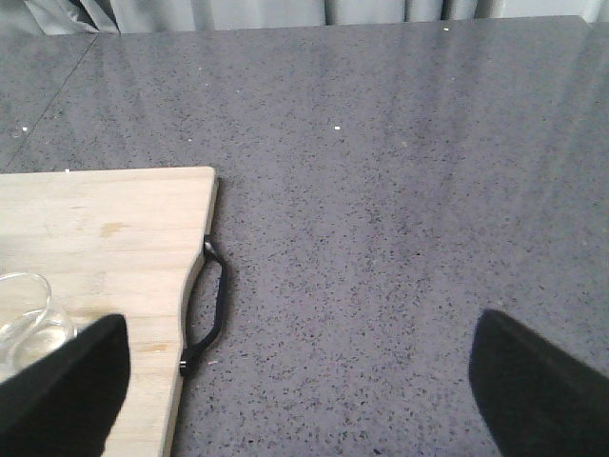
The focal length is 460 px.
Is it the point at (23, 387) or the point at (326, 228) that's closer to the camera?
point at (23, 387)
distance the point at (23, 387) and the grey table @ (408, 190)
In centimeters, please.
37.0
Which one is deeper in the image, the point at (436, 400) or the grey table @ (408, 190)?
grey table @ (408, 190)
